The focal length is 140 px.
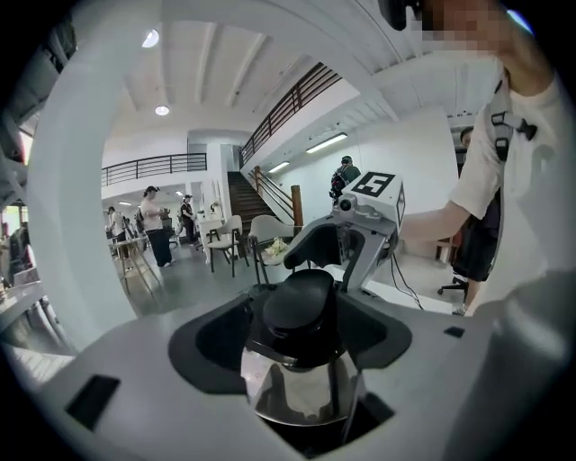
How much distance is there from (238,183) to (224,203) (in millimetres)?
2889

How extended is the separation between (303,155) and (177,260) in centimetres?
444.4

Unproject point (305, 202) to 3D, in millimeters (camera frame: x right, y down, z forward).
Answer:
(475, -904, 4399)

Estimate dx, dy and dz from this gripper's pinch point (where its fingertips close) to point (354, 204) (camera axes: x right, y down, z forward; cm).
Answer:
(8.2, -8.9, 7.2)

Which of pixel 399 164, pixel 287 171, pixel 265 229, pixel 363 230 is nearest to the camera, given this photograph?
pixel 363 230

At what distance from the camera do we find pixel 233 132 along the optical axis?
5061 mm

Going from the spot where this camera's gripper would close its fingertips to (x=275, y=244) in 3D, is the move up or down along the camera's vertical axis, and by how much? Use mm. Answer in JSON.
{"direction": "down", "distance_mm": 76}

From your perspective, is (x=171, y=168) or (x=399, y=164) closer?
(x=399, y=164)

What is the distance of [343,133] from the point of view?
2.313 meters

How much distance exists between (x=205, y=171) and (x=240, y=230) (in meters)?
4.656

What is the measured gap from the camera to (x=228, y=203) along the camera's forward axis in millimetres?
2109

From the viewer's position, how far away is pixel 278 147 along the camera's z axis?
10.104 ft

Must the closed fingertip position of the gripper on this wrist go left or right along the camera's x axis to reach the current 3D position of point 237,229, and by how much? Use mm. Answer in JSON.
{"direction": "left", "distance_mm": 717}

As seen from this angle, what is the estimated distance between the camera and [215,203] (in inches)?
85.60

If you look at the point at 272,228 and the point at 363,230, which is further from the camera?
the point at 272,228

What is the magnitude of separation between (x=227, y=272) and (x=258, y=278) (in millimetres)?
834

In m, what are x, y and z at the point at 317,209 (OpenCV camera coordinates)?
(0.795, -0.617, 4.065)

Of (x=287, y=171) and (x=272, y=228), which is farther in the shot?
(x=287, y=171)

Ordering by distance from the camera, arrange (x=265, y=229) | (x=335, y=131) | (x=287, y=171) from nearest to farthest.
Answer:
(x=265, y=229), (x=335, y=131), (x=287, y=171)

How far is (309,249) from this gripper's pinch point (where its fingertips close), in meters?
0.088

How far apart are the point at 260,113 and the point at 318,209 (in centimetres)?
559.5

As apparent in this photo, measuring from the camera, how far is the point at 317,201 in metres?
3.976

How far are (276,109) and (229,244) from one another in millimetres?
3706

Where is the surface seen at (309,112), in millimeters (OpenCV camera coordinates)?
(332, -2170, 2040)

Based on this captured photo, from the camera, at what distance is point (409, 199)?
2063mm

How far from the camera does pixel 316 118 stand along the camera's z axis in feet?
6.478

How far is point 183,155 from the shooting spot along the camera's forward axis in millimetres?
4161
